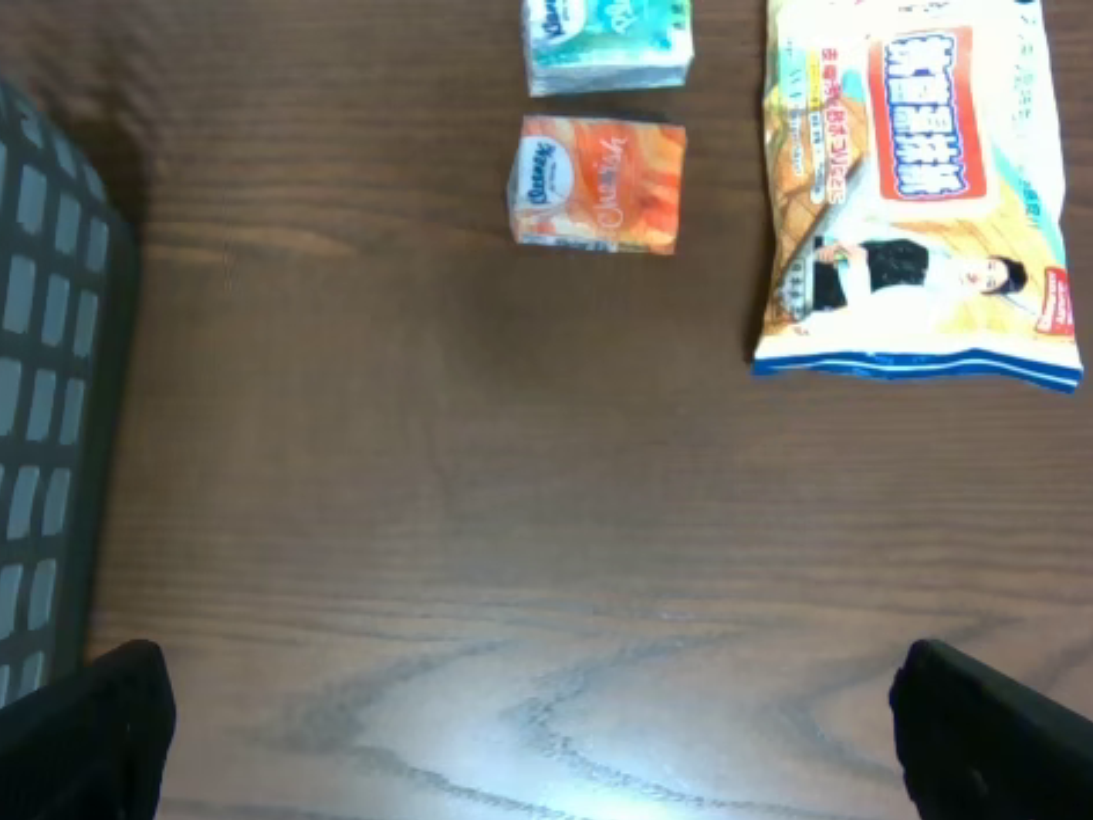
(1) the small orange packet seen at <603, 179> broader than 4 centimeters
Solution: Yes
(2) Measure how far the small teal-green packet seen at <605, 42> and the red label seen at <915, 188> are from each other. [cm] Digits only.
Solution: 14.7
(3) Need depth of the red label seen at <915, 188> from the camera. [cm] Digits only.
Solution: 30.9
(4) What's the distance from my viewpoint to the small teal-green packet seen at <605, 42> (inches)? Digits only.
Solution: 13.1
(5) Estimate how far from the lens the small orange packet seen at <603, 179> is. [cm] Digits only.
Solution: 32.7
